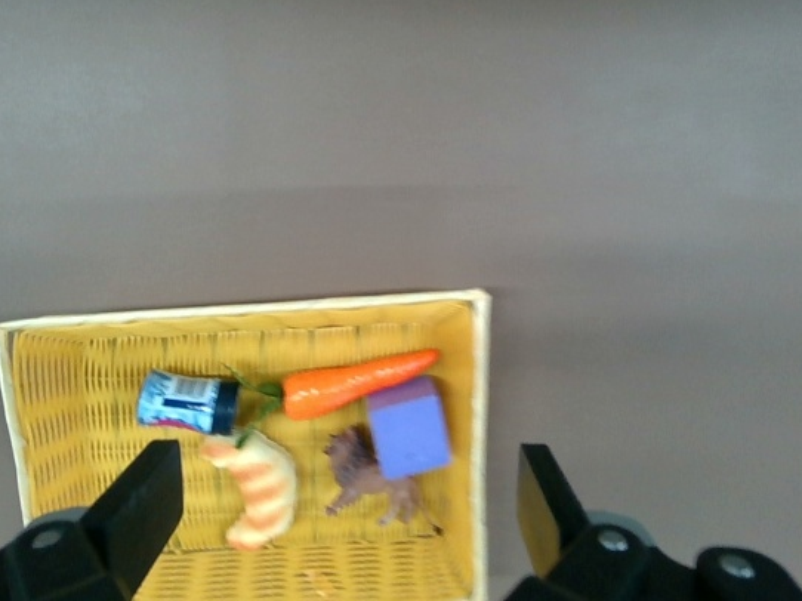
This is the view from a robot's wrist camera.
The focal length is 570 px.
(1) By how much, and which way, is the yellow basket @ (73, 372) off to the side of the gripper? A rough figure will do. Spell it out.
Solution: Two hundred seventy millimetres left
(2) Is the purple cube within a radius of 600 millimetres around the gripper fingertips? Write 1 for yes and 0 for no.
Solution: 1
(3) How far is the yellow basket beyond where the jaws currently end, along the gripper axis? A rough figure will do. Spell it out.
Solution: Three hundred thirty-four millimetres
